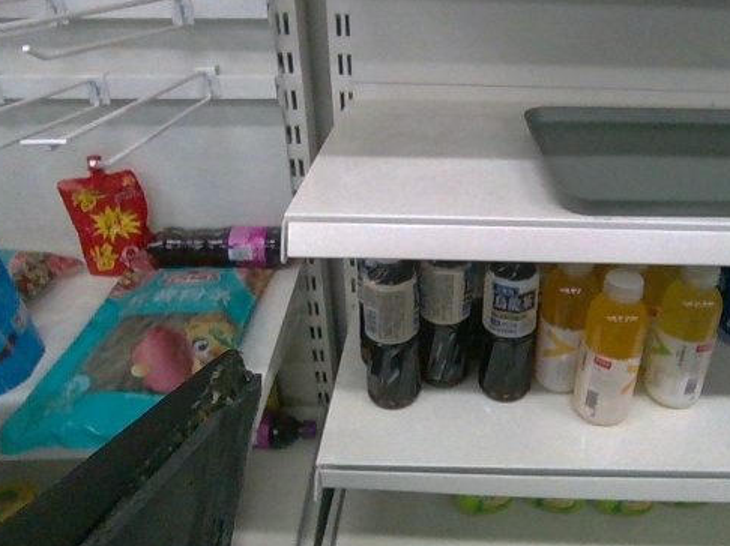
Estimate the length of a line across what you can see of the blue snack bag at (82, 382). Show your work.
Actual span: about 32.8 cm
Opposite edges: (0, 443), (236, 269)
Span in pixels = sqrt((236 - 0)^2 + (443 - 269)^2) = 293 px
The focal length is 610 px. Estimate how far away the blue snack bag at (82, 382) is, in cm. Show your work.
Depth = focal length * actual span / span in pixels = 610 * 32.8 / 293 = 68.3 cm
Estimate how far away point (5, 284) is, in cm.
65.5
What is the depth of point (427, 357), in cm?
72.1
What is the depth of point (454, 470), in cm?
64.4
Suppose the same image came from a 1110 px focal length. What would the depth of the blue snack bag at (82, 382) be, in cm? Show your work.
Depth = focal length * actual span / span in pixels = 1110 * 32.8 / 293 = 124.3 cm
